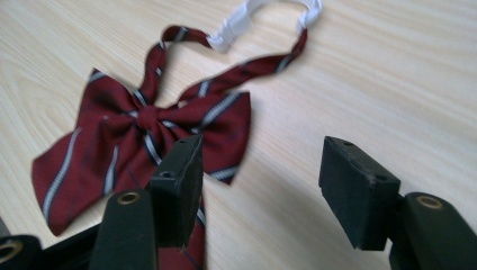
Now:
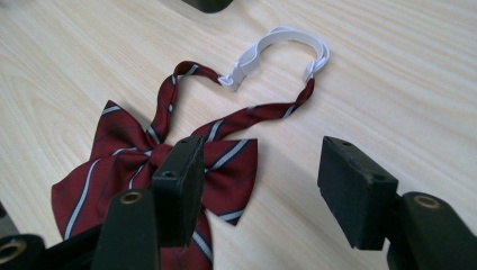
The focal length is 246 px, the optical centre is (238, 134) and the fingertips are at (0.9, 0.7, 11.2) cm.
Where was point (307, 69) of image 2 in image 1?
[299, 21]
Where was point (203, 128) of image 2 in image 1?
[192, 89]
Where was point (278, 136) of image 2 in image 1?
[272, 91]
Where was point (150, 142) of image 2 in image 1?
[136, 104]
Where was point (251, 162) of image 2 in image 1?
[244, 114]
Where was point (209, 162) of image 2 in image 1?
[199, 118]
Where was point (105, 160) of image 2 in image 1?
[89, 128]
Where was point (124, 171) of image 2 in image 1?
[109, 137]
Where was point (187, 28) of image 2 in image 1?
[176, 0]
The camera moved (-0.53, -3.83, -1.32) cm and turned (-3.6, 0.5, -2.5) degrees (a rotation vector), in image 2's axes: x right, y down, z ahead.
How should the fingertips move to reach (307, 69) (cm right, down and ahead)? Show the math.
In image 1: (299, 21)
Lens distortion: small
Without the rotation = (299, 21) rotated by (3.6, -0.5, 2.5) degrees = (304, 5)
Shift in y = 5 - 69 = -64 px
Pixels from centre = 5 - 134 = -129 px
Depth = (focal length * move down - pixels from centre * move ahead) / shift = (246 * (-3.83) - (-129) * (-1.32)) / (-64) = (-942.18 - 170.28) / (-64) = -1112.46 / (-64) = 17.4 cm
Right of the camera = (x - centre x) * depth / focal length = (307 - 238) * 17.4 / 246 = 4.9 cm
Down from the camera = (y - centre y) * depth / focal length = (69 - 134) * 17.4 / 246 = -4.6 cm
Offset = (right, down, depth) - fingertips = (4.9, -4.6, 17.4) - (0.9, 0.7, 11.2) = (4.0, -5.3, 6.2) cm
Is that point where the fingertips would close? no
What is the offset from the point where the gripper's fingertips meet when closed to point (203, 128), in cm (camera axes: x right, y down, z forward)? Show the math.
In image 1: (192, 89)
Lens distortion: small
Without the rotation = (192, 89) rotated by (3.6, -0.5, 2.5) degrees = (191, 71)
Shift in y = 71 - 128 = -57 px
Pixels from centre = 71 - 134 = -63 px
Depth = (focal length * move down - pixels from centre * move ahead) / shift = (246 * (-3.83) - (-63) * (-1.32)) / (-57) = (-942.18 - 83.16) / (-57) = -1025.34 / (-57) = 18.0 cm
Right of the camera = (x - centre x) * depth / focal length = (203 - 238) * 18.0 / 246 = -2.6 cm
Down from the camera = (y - centre y) * depth / focal length = (128 - 134) * 18.0 / 246 = -0.4 cm
Offset = (right, down, depth) - fingertips = (-2.6, -0.4, 18.0) - (0.9, 0.7, 11.2) = (-3.5, -1.1, 6.8) cm
Is that point where the fingertips would close? no
